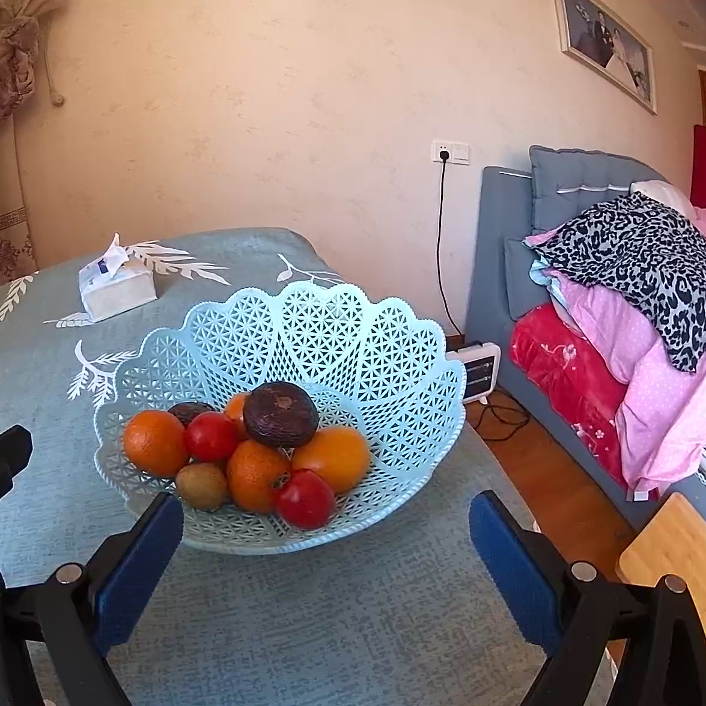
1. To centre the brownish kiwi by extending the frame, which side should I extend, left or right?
left
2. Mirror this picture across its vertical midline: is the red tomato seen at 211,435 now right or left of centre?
right
